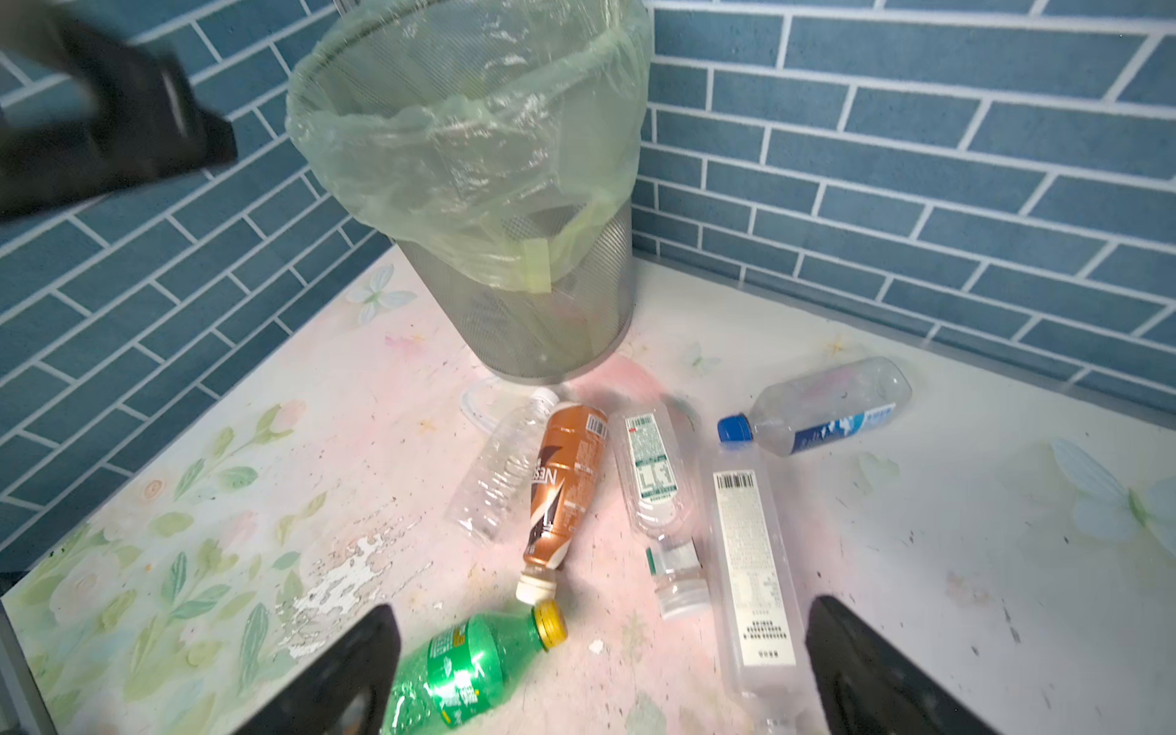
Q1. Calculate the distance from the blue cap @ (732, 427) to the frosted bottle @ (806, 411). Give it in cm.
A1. 6.3 cm.

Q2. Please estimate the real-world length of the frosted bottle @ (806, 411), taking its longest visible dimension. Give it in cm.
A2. 16.8 cm.

